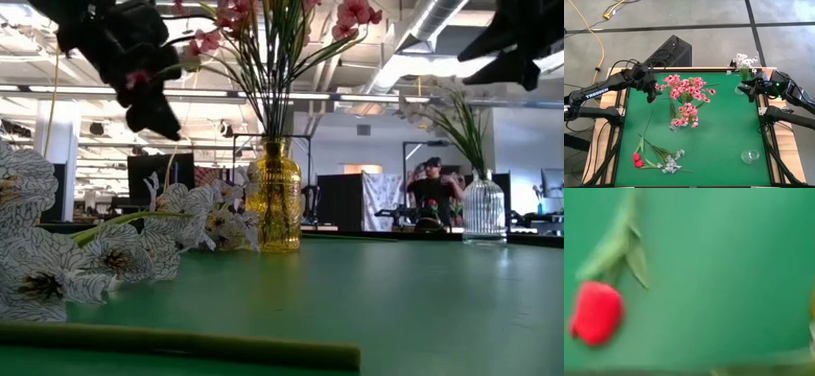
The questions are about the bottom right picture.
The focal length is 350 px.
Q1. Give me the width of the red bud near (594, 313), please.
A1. 0.034 m

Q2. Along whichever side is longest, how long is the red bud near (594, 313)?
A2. 0.048 m

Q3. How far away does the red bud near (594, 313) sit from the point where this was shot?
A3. 0.255 m

